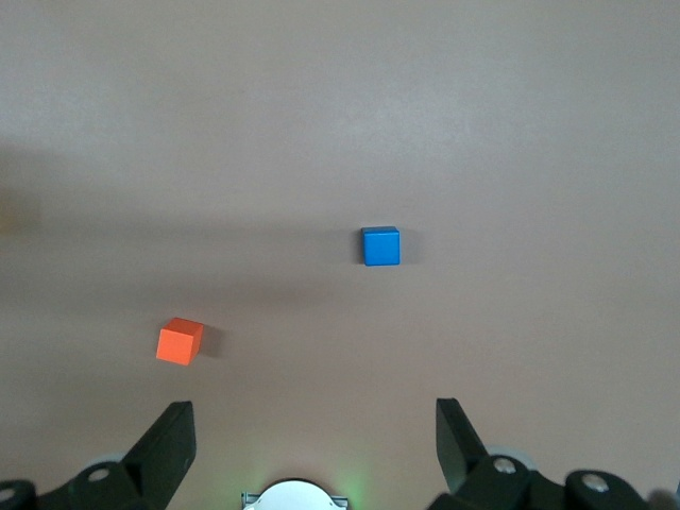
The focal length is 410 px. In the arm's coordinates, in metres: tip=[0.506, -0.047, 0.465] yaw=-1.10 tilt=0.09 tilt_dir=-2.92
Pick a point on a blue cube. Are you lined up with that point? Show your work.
Blue cube: at (380, 244)
Going straight down, the gripper lands at: (339, 233)
Offset right in the picture ~ 0.059 m
Offset up in the picture ~ -0.010 m
Picture right, in the arm's axes = (cos(yaw), sin(yaw)) = (cos(-1.10), sin(-1.10)) = (0.454, -0.891)
Picture up, in the arm's axes = (-sin(yaw), cos(yaw)) = (0.891, 0.454)
Move = offset right * picture right + offset up * picture up = 0.059 * (0.454, -0.891) + (-0.010) * (0.891, 0.454) = (0.018, -0.057) m
Target = tip + move = (0.506, -0.047) + (0.018, -0.057) = (0.524, -0.104) m
Distance to move = sqrt(0.018**2 + (-0.057)**2) = 0.060 m
Lined up (within 0.02 m)? 0.060 >= 0.02, so no
